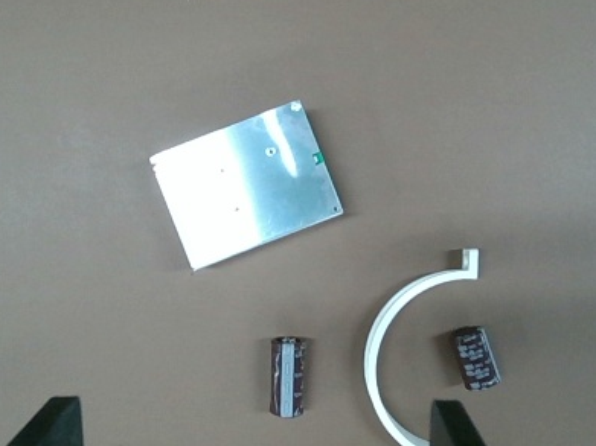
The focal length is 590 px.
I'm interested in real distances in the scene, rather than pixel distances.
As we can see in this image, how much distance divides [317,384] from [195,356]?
0.356 ft

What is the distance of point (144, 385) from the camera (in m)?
0.516

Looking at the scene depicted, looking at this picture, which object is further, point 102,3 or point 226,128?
point 102,3

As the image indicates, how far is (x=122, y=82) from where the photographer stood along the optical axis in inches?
20.08

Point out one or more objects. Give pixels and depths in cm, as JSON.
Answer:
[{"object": "outer capacitor", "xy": [288, 378], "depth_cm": 48.7}]

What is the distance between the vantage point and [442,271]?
51.2 centimetres

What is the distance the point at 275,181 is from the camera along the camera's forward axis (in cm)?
47.6

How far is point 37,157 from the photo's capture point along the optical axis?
0.511 meters

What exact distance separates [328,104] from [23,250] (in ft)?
0.967

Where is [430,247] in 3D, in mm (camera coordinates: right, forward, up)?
(115, 514, -21)

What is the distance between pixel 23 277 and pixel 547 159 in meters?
0.469

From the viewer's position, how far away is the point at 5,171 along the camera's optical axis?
1.676 feet

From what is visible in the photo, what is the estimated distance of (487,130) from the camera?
513mm

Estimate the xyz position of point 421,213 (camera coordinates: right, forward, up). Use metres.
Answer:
(0.107, 0.514, 0.008)

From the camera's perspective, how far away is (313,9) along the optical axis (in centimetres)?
51.0

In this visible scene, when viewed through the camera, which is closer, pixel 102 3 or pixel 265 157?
pixel 265 157

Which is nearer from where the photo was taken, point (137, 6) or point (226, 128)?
point (226, 128)

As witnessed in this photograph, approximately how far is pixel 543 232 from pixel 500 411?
0.161m
